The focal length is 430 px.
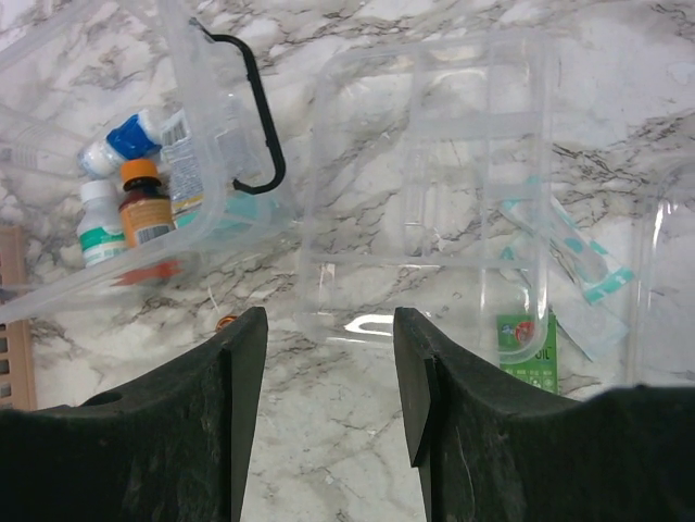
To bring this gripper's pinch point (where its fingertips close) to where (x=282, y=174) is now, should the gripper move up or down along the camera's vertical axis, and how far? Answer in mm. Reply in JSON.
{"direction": "up", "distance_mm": 74}

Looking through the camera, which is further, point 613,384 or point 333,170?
point 333,170

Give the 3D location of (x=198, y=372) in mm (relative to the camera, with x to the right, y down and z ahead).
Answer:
(-32, 23, 89)

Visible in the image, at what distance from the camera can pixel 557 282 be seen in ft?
0.900

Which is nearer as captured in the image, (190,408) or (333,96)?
(190,408)

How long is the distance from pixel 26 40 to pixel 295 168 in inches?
13.68

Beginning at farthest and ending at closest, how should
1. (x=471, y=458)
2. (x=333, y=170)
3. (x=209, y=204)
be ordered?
1. (x=333, y=170)
2. (x=209, y=204)
3. (x=471, y=458)

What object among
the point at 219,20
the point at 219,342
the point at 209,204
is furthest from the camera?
the point at 219,20

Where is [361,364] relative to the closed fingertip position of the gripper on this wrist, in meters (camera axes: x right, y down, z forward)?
(0.015, 0.057, 0.166)

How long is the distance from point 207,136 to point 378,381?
0.655 ft

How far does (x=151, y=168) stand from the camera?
350mm

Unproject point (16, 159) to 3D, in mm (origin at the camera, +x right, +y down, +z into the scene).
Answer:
(-346, -108, 439)

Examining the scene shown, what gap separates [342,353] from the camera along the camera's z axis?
0.320 m

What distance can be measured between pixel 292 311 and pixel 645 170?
257 millimetres

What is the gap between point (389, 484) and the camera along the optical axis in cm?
30.5

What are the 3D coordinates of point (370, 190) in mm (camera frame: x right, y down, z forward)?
(16, -53, 318)

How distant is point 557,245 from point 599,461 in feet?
0.872

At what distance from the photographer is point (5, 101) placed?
1.472ft

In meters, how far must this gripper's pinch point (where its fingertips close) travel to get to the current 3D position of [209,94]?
0.153

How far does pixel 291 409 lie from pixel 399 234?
0.518 ft

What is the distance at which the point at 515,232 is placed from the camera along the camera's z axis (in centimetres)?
28.5

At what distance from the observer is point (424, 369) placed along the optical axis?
0.307ft

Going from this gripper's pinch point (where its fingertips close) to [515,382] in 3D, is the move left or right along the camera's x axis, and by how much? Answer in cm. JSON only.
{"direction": "right", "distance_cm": 3.9}

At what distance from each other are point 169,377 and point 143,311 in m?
0.329

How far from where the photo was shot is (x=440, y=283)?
11.78 inches

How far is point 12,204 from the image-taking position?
439 millimetres

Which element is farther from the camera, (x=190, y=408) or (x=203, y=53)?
(x=203, y=53)
